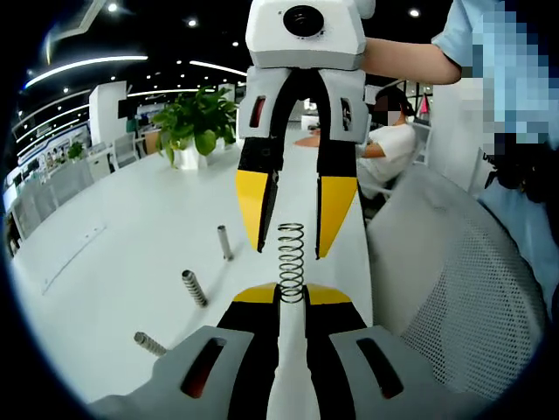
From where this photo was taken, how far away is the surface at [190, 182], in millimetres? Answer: It's 524 millimetres away.
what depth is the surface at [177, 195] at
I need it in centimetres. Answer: 45 centimetres from the camera.
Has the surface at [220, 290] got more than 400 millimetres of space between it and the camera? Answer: No
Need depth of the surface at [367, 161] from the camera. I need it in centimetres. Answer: It's about 102 centimetres away.
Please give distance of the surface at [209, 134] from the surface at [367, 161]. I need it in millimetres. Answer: Best guess: 885 millimetres.
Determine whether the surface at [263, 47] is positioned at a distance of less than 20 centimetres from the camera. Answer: Yes
